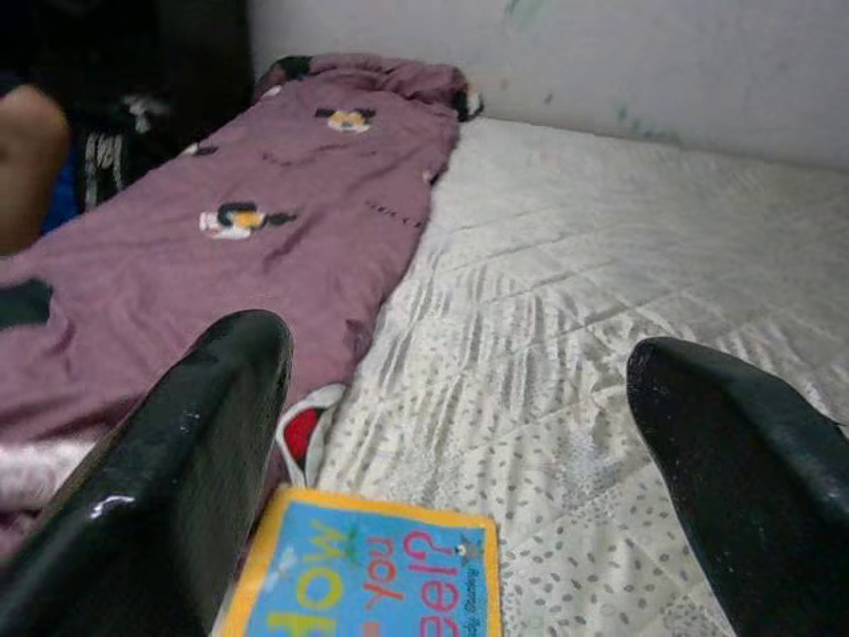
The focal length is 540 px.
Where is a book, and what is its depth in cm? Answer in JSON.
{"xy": [366, 577], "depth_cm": 39.5}
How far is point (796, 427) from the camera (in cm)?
6.4
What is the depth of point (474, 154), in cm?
115.6
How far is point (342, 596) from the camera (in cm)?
38.1
